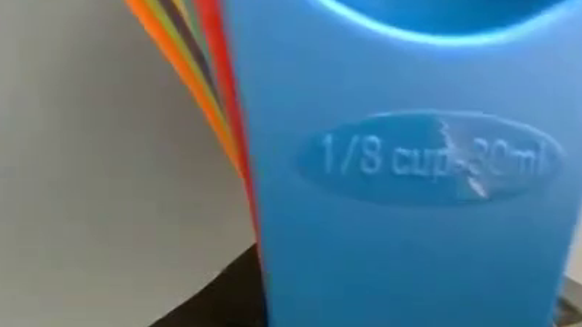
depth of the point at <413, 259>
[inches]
The distance from the camera to the point at <413, 259> is 2.2 in.
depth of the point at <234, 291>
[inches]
The distance from the camera to the point at <234, 291> is 2.8 in.
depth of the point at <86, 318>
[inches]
The distance from the camera to the point at <86, 318> is 5.1 in.
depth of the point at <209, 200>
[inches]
The distance from the camera to the point at <209, 200> is 5.0 in.
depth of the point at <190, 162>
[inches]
The distance from the camera to the point at <190, 162> is 4.9 in.
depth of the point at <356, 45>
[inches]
The distance from the camera to the point at <356, 45> is 1.9 in.
